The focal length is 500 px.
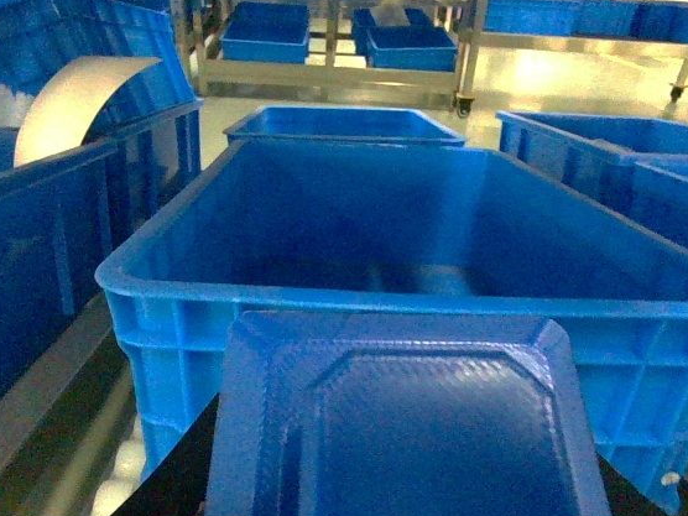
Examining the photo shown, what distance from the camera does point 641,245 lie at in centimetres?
32.3

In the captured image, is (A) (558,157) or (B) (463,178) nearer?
(B) (463,178)

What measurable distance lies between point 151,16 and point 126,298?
0.78 m

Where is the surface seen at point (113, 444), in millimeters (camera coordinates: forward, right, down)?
(374, -176, 143)

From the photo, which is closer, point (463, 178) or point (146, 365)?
point (146, 365)

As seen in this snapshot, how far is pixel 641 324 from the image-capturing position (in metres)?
0.22

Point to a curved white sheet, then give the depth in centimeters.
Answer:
(77, 98), 52.7 centimeters

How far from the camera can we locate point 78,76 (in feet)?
1.79

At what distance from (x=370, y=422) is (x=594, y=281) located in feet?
1.18

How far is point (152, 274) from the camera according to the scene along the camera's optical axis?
10.21 inches

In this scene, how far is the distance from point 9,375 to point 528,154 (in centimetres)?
82.8

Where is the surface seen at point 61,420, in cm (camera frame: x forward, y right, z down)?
(36.2, -20.9, 12.0)

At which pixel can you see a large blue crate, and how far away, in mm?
(176, 292), 206 mm

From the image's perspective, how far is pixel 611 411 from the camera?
0.25 m

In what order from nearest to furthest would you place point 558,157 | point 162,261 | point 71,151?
point 162,261
point 71,151
point 558,157

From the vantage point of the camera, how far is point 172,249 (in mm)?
297

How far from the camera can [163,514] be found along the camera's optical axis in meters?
0.06

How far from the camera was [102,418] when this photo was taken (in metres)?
0.39

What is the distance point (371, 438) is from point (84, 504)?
1.158ft
